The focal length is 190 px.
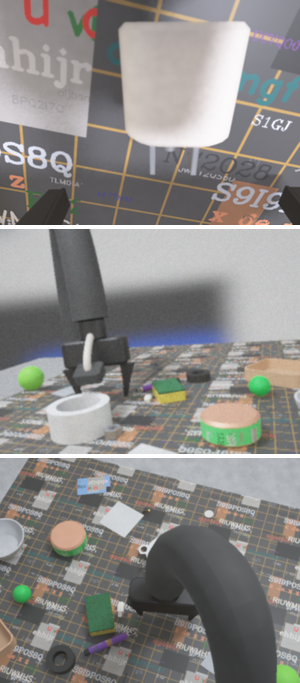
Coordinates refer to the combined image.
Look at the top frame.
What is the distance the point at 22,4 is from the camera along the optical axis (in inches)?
2.48

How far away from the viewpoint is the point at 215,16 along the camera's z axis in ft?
0.207

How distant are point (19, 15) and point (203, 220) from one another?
128 millimetres

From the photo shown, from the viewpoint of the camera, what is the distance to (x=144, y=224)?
110mm

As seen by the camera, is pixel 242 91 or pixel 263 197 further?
pixel 263 197

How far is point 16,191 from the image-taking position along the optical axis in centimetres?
10.1

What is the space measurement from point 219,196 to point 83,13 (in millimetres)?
103

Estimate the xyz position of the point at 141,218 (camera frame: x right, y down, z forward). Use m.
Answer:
(-0.005, 0.061, 0.108)

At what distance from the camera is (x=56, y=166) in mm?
93

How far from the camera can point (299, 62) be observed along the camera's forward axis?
0.069 meters

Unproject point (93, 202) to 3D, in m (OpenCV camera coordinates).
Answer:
(-0.031, 0.049, 0.103)

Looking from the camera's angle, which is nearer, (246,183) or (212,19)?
(212,19)

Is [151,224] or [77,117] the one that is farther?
[151,224]

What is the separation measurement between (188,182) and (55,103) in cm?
7.3

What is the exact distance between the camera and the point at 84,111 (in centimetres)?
7.9

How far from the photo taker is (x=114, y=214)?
107 millimetres

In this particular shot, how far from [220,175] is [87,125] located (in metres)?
0.068
